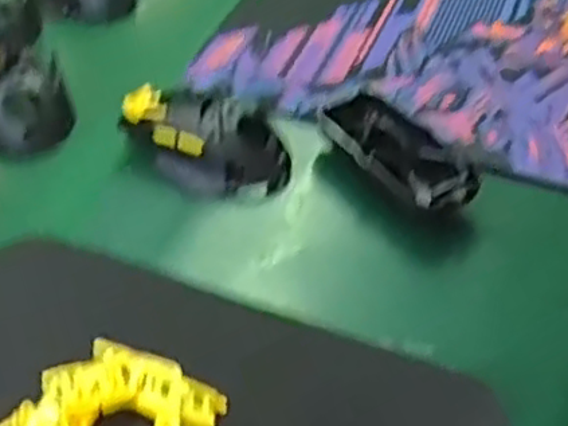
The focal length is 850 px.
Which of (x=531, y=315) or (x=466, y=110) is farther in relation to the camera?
(x=466, y=110)

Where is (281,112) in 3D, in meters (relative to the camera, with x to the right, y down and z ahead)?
(-0.002, -0.067, 0.573)

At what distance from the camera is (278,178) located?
21.47 inches

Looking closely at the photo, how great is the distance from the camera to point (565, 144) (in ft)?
1.864

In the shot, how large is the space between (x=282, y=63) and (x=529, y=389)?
30.3 centimetres

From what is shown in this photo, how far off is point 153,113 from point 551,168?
25.8cm

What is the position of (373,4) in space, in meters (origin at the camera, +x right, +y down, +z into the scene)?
(0.071, -0.164, 0.679)

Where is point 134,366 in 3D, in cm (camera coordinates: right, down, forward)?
(-7.4, 7.6, 42.0)

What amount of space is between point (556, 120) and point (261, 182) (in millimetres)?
213

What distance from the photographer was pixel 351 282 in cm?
49.5

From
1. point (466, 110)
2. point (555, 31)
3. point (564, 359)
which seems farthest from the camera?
point (555, 31)

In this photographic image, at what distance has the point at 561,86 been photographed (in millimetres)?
611

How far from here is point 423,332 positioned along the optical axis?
18.61 inches

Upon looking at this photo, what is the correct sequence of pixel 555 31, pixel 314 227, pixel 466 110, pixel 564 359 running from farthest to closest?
pixel 555 31, pixel 466 110, pixel 314 227, pixel 564 359

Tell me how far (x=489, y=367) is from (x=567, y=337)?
0.047 meters

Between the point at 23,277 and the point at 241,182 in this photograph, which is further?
the point at 241,182

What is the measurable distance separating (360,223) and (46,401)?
0.217 metres

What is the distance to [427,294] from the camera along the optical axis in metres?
0.491

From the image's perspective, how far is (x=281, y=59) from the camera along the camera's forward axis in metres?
0.630

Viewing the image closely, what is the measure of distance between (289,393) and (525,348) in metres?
0.133

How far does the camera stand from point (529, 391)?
0.443 m

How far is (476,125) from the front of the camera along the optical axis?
57.6cm

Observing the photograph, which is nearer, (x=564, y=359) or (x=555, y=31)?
(x=564, y=359)
